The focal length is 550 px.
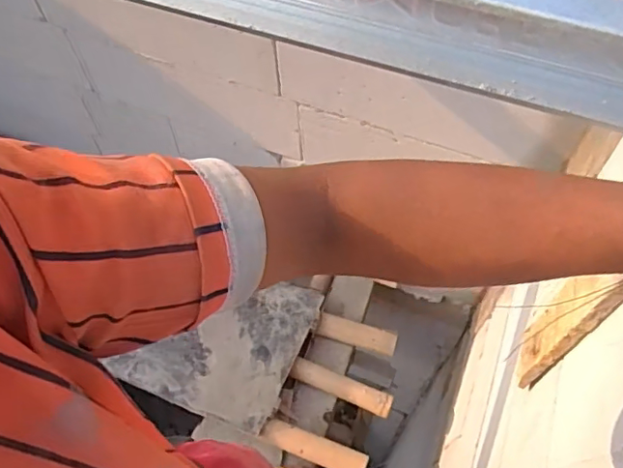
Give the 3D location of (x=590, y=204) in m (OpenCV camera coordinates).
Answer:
(0.138, -0.015, 0.264)

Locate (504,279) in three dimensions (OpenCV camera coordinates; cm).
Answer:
(10.6, 2.5, 29.6)

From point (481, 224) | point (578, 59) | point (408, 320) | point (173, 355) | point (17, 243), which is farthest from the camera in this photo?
point (408, 320)

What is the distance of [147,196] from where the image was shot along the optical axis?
0.246m

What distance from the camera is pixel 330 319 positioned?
146.0 cm

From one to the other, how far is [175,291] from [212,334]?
1.251 m

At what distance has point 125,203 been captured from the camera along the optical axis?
240mm

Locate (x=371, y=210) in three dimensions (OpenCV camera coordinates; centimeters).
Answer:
(3.2, -1.3, 29.5)

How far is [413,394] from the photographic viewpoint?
2506 mm

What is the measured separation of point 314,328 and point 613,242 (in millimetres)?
1232

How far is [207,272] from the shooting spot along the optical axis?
0.256m

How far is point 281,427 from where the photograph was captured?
1.323 meters

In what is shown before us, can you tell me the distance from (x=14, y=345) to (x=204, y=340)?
127.6cm

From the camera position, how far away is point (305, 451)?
129.1cm

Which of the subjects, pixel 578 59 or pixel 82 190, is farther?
pixel 578 59

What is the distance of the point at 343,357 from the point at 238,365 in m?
0.279

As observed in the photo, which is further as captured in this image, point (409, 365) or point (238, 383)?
point (409, 365)

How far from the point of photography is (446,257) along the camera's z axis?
0.289m

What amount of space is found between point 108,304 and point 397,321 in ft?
5.449

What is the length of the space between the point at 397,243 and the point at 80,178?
15.8 cm

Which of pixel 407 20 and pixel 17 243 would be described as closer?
pixel 17 243

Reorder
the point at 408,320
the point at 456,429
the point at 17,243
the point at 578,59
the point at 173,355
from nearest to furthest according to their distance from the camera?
the point at 17,243
the point at 578,59
the point at 456,429
the point at 173,355
the point at 408,320

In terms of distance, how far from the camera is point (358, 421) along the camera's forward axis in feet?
8.855
